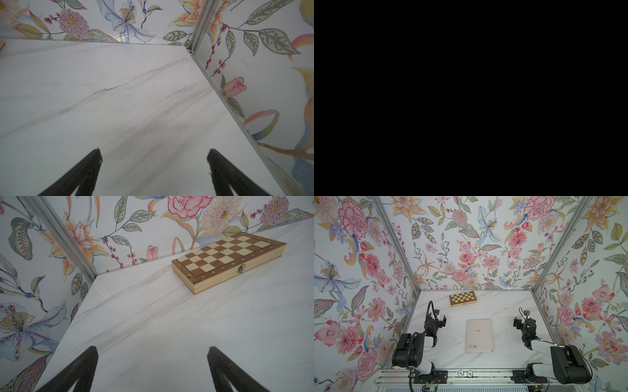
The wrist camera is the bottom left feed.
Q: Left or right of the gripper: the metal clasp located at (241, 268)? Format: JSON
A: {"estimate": "right"}
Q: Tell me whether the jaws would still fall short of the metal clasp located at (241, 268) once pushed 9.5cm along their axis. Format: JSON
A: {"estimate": true}
